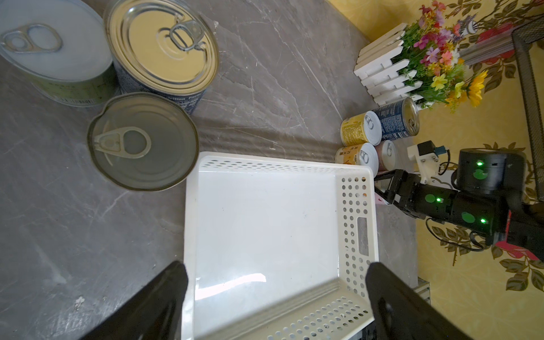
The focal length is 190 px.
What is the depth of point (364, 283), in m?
0.373
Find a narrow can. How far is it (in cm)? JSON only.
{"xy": [163, 45], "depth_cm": 16.2}
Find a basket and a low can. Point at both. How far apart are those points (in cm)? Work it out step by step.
Basket: at (280, 250), depth ≈ 33.3 cm
Low can: at (359, 128), depth ≈ 42.2 cm
Difference across the image ≈ 28.2 cm
Depth difference = 42.2 - 33.3 = 8.9 cm
Total distance = √(difference across the image² + depth difference²) = √(28.2² + 8.9²) = 29.6 cm
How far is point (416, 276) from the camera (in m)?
0.628
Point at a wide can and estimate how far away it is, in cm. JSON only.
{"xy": [53, 43], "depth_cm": 15.8}
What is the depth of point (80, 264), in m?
0.196
